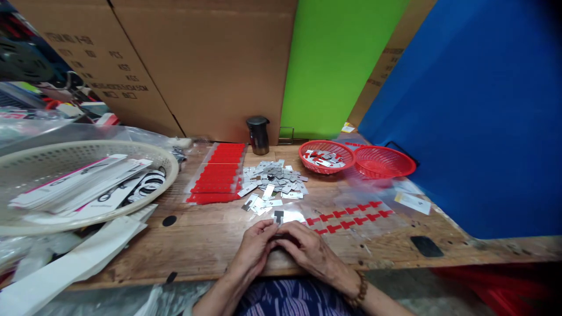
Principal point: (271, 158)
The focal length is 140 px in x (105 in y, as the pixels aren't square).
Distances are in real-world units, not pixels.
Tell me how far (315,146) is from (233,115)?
36.1 cm

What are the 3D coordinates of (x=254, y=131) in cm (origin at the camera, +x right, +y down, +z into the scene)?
(-6.0, -12.6, 47.6)

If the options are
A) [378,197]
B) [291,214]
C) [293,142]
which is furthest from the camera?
[293,142]

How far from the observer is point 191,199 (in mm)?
415

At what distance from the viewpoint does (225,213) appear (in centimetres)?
38.1

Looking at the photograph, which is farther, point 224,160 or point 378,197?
point 224,160

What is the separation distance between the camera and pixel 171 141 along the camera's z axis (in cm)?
60.5

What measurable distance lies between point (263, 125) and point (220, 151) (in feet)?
0.807

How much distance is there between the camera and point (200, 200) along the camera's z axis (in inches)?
16.26

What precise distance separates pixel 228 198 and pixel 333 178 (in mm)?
353

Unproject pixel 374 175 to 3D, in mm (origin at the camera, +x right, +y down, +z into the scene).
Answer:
(325, 71, 433)

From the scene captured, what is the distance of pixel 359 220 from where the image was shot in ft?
1.179

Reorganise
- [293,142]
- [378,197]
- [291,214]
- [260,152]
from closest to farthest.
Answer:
[291,214]
[378,197]
[260,152]
[293,142]

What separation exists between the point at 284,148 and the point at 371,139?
1.283 feet

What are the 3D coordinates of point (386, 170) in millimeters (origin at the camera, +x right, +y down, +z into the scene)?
(411, 58, 493)

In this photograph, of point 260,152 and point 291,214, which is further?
point 260,152

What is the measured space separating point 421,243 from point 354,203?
0.533ft

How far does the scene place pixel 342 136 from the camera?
706 millimetres

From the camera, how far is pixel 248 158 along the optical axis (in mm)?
570

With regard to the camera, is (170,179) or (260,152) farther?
(260,152)

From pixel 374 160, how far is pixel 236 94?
1.949ft

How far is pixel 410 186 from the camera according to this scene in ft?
1.470

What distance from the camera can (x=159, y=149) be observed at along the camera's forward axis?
46.0 cm
